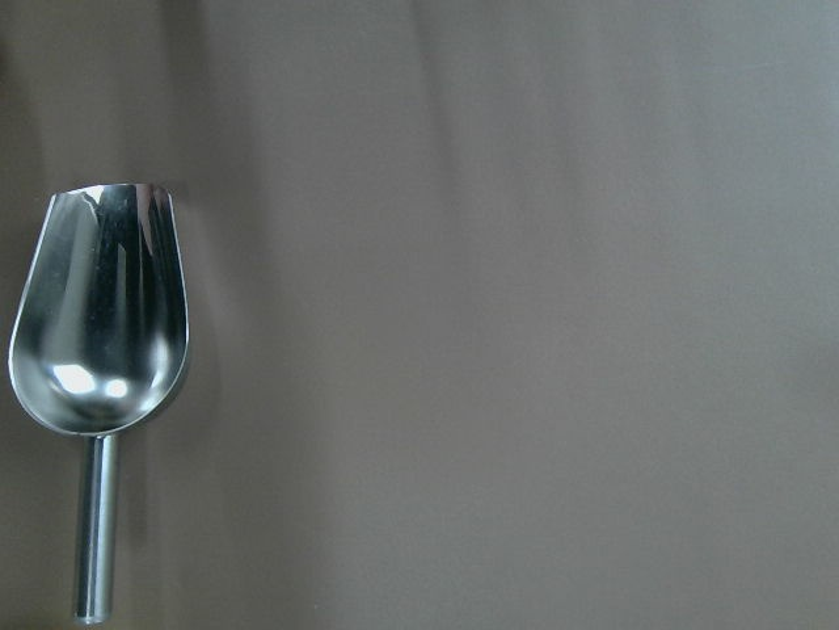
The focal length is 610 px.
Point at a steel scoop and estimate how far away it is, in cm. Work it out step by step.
Pixel: (106, 330)
Opposite edges: (9, 376), (151, 413)
Apparent size = sqrt((151 - 9)**2 + (413 - 376)**2) = 147 px
Actual size ~ 8.0 cm
Depth = focal length * actual size / apparent size = 610 * 8.0 / 147 = 33.2 cm
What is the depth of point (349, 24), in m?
0.368
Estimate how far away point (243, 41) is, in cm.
36.8
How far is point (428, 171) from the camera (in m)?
0.366
